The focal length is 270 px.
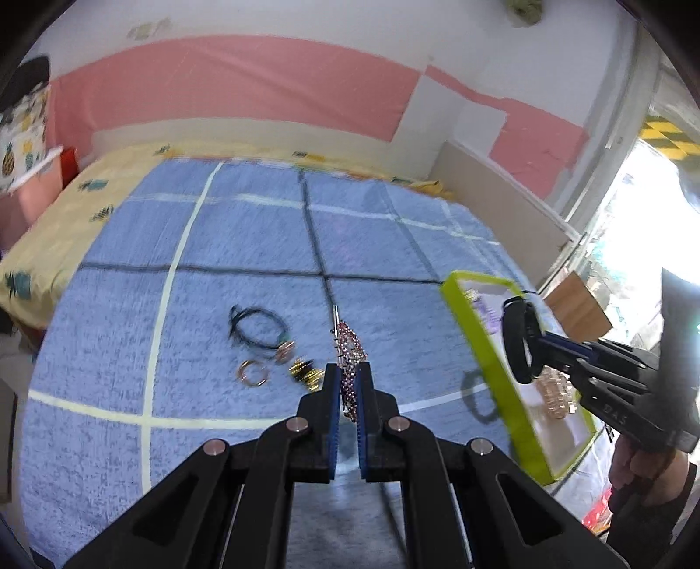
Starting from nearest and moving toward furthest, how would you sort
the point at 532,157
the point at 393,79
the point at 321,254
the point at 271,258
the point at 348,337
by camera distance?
the point at 348,337, the point at 271,258, the point at 321,254, the point at 532,157, the point at 393,79

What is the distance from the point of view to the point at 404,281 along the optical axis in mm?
327

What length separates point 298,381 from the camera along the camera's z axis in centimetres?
19.7

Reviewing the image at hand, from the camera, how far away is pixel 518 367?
0.515ft

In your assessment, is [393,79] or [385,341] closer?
[385,341]

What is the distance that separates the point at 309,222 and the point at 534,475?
0.406 metres

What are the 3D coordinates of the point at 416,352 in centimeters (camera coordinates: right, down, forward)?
(6.9, 5.1, 25.2)

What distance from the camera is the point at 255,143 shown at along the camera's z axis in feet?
3.744

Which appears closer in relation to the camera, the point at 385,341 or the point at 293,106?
the point at 385,341

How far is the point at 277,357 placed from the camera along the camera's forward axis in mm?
204

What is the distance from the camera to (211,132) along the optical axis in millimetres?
1026

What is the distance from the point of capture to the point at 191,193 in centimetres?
32.9

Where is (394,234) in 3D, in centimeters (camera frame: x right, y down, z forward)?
(7.5, -10.3, 40.4)

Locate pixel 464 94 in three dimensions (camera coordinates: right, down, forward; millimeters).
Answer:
(666, -1160, 1068)

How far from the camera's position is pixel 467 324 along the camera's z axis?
0.943ft

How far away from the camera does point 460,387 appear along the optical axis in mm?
237

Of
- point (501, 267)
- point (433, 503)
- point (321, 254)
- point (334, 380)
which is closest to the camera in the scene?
point (433, 503)

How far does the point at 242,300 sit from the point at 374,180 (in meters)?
0.393

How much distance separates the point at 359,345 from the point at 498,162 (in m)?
1.309

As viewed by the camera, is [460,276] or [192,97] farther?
[192,97]

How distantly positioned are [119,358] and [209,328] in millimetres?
85

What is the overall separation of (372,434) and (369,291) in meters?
0.226

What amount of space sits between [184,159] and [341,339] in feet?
1.636
